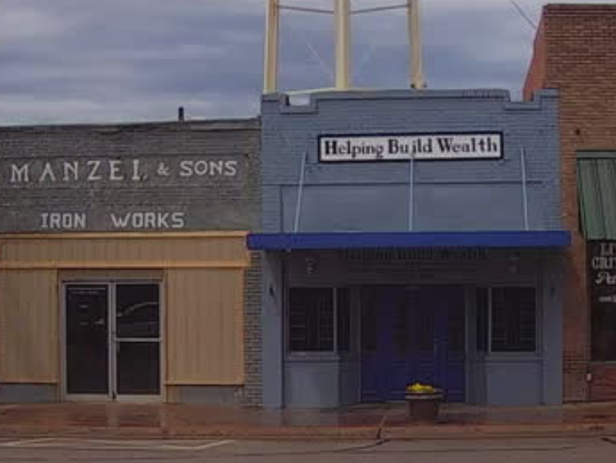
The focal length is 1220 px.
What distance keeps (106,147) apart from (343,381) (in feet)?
18.0

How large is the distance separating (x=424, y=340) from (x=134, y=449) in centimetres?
606

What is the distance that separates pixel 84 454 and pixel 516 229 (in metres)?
7.71

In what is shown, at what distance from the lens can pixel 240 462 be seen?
45.3 feet

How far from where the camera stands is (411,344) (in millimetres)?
19695

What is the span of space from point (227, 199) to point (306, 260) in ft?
5.45

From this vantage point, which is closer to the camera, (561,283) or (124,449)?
(124,449)

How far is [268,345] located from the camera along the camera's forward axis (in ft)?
63.4

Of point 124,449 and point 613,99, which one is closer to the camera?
point 124,449

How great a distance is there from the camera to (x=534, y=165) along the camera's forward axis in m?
19.2

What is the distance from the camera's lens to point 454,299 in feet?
64.1

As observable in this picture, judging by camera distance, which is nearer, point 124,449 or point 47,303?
point 124,449

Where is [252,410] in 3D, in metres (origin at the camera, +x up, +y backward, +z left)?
(-2.80, -19.18, 0.87)

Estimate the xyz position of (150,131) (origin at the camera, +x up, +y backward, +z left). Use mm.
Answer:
(1643, -20061, 2581)

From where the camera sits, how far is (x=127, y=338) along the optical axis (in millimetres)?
20104

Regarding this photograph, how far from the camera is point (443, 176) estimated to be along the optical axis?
1930cm

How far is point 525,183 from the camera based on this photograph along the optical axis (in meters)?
19.2

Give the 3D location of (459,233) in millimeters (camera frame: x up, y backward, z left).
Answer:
(-25, -17813, -2212)

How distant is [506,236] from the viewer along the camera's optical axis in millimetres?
17703

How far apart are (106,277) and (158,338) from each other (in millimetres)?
1329

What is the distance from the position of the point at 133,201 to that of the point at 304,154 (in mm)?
2956
